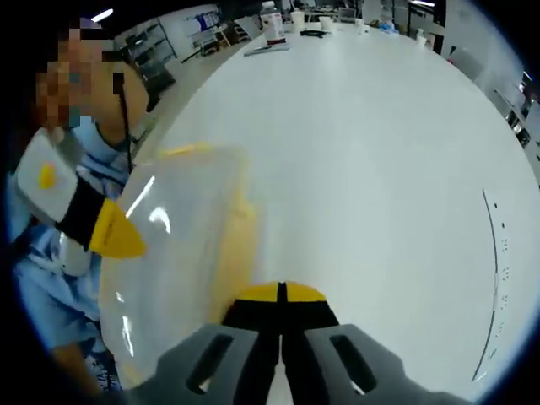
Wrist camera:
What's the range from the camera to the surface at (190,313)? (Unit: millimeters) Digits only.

125

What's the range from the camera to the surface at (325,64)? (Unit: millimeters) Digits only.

379

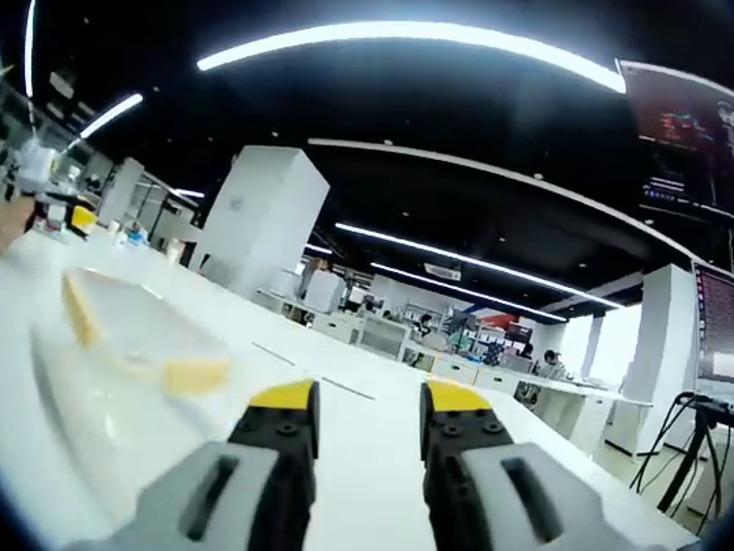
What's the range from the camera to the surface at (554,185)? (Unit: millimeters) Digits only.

2233

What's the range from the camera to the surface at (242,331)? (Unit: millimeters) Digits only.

626

